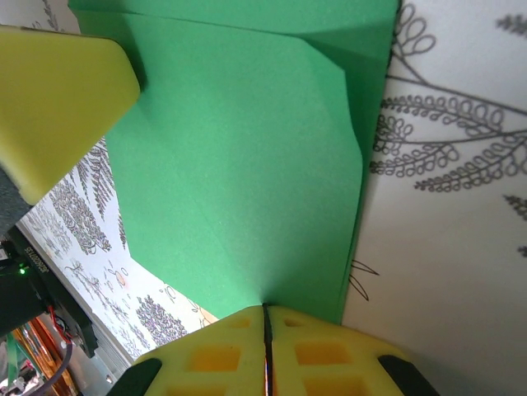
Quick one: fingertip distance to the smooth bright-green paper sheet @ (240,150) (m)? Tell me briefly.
Looks like 0.051 meters.
